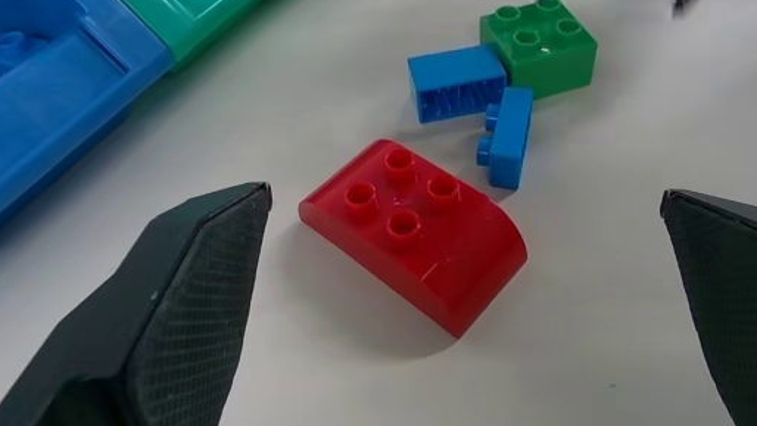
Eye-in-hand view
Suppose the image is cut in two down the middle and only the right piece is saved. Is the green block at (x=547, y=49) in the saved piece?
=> yes
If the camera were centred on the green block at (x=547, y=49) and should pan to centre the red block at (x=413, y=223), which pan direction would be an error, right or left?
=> right
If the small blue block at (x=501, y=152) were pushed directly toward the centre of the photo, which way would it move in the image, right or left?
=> left
